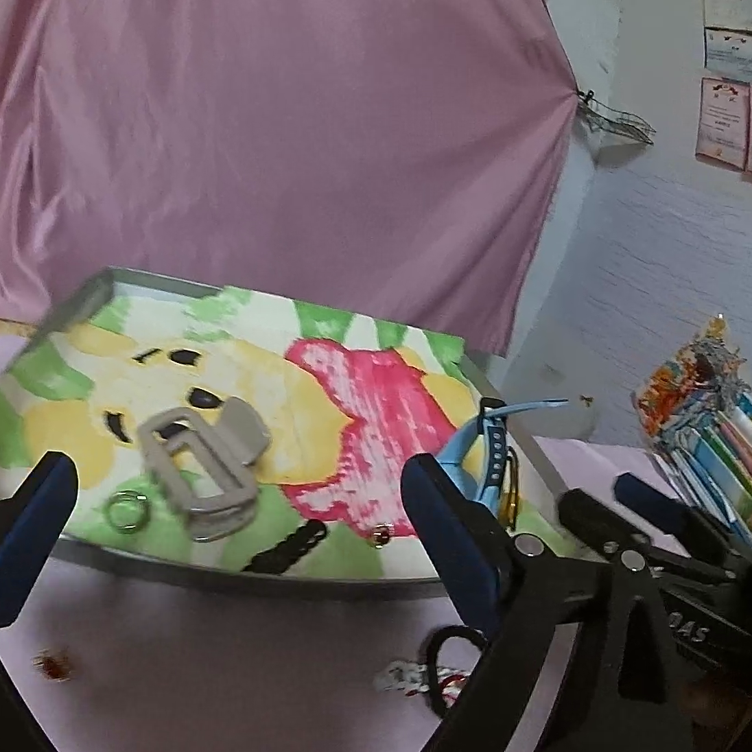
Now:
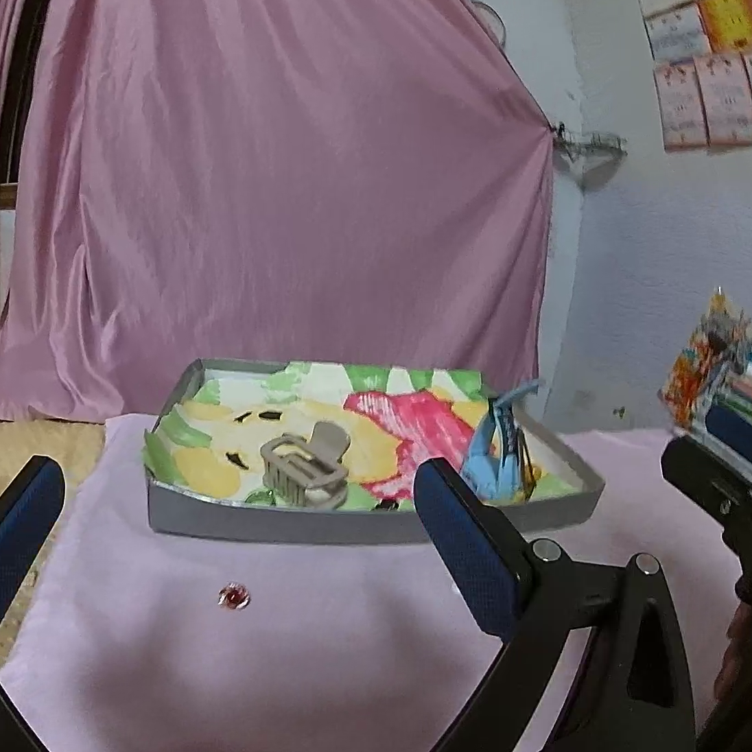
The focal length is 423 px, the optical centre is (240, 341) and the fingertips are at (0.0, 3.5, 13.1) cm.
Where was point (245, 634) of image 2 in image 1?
[63, 727]
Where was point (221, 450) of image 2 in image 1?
[101, 406]
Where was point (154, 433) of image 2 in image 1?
out of view
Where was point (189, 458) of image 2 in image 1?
[48, 418]
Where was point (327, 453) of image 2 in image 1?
[235, 450]
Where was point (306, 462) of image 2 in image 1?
[199, 462]
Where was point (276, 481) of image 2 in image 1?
[153, 480]
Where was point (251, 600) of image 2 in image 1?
[80, 674]
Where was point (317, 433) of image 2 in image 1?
[225, 417]
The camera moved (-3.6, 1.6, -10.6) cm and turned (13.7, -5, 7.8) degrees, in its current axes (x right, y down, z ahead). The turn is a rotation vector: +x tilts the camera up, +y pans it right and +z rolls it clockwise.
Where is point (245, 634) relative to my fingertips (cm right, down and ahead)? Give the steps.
Same point in image 1: (63, 727)
Lens distortion: too large to triangulate
Depth: about 16.5 cm
Right of the camera: about 0.3 cm
Down from the camera: about 13.8 cm
Offset = (right, down, depth) - fingertips = (0.3, 13.8, 16.5) - (0.0, 3.5, 13.1) = (0.3, 10.3, 3.4) cm
If I closed now, would that point be between the fingertips? no
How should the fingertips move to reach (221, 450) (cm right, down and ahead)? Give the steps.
Same point in image 1: (101, 406)
Lens distortion: small
Without the rotation = (101, 406) rotated by (-13.7, 5, -7.8) degrees = (150, 530)
Shift in y = 530 - 450 = 80 px
Pixels from centre = 530 - 341 = 189 px
Depth = (focal length * move down - pixels from centre * move ahead) / shift = (423 * 1.6 - 189 * (-10.6)) / 80 = (676.8 - (-2003.4)) / 80 = 2680.2 / 80 = 33.5 cm
Right of the camera: about -1.5 cm
Down from the camera: about 8.9 cm
Offset = (right, down, depth) - fingertips = (-1.5, 8.9, 33.5) - (0.0, 3.5, 13.1) = (-1.5, 5.4, 20.4) cm
If I closed now, would that point be between the fingertips? no
